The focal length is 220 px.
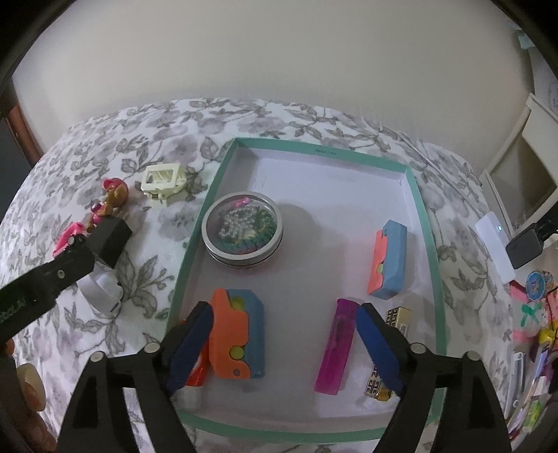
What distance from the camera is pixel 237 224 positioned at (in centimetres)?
18.1

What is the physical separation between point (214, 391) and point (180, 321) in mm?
65

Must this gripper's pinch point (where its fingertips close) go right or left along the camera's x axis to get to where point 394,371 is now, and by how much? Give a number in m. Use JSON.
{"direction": "right", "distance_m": 0.040}

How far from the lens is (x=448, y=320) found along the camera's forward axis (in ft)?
0.567

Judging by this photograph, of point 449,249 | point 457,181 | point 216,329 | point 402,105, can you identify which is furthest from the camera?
point 402,105

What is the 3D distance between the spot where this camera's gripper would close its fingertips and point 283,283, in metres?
0.057

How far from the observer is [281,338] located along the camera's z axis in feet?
0.536

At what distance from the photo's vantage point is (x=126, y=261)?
0.614 feet

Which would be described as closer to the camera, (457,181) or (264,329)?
(264,329)

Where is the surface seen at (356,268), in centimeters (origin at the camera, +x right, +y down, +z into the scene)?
(7.0, 2.2, 19.6)

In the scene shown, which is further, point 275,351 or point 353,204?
point 353,204

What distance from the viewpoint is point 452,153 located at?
1.086 feet

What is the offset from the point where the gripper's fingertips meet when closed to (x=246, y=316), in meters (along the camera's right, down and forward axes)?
(-0.028, 0.016, 0.022)

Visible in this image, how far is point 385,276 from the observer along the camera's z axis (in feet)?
0.504

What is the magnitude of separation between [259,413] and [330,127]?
15.47 inches

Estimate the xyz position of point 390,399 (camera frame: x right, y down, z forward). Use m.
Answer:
(0.095, 0.137, 0.136)

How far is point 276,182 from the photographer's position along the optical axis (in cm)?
24.1

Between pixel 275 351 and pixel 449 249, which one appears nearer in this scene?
pixel 275 351

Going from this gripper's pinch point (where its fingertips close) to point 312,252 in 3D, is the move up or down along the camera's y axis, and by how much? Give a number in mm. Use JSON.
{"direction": "up", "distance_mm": 30}

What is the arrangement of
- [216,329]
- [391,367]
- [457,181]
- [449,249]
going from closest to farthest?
1. [391,367]
2. [216,329]
3. [449,249]
4. [457,181]

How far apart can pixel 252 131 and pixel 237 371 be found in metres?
0.311

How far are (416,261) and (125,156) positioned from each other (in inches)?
17.85

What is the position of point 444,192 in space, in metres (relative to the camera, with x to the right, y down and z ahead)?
(0.259, -0.086, 0.265)

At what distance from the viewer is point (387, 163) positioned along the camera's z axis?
9.47 inches

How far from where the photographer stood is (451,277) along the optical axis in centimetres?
19.7

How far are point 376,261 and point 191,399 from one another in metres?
0.196

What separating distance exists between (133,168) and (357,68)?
425mm
